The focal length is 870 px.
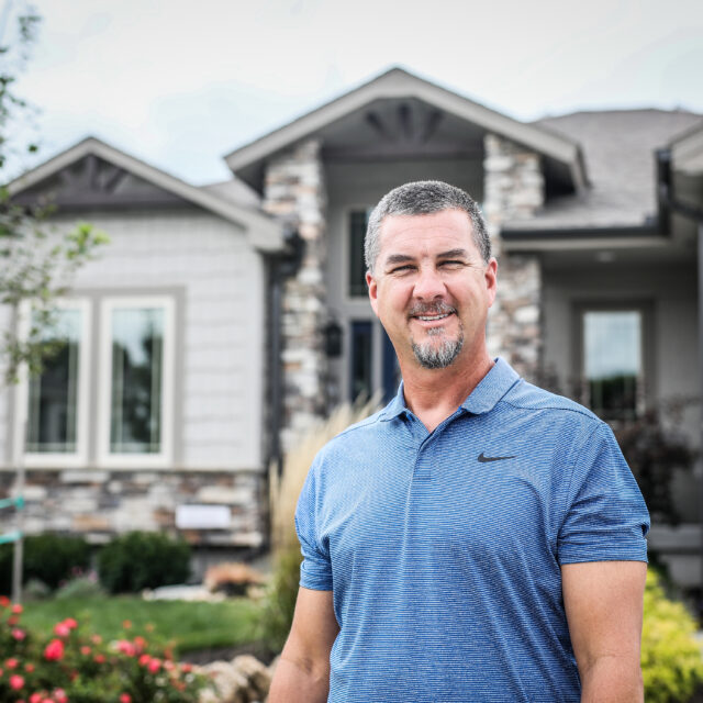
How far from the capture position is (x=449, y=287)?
1651 mm

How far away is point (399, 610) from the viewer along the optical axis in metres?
1.50

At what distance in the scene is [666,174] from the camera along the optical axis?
701cm

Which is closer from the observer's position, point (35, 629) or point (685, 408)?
point (35, 629)

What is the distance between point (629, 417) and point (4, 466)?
6.21 meters

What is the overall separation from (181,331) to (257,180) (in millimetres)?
2210

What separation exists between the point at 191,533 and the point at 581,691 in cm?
743

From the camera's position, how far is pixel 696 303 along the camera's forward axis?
9633 millimetres

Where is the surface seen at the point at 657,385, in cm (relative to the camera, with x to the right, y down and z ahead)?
(342, 37, 973)

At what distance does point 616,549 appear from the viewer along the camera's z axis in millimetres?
1375

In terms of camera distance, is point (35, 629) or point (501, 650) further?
point (35, 629)

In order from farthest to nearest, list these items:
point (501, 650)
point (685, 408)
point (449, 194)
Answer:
1. point (685, 408)
2. point (449, 194)
3. point (501, 650)

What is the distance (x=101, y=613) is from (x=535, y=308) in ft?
15.7

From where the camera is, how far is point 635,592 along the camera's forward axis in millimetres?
1375

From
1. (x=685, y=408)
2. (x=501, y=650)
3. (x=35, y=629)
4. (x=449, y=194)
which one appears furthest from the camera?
(x=685, y=408)

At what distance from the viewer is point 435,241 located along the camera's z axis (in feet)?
5.42

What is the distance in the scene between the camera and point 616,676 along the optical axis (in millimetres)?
1346

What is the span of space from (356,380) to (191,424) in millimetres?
2275

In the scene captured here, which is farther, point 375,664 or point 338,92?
point 338,92

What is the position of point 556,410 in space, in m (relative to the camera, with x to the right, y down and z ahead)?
(0.36, 0.10, 1.53)

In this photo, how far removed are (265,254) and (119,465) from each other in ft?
8.40

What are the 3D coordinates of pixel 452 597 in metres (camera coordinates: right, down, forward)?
(0.17, 0.41, 1.46)

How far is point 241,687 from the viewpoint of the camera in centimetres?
434
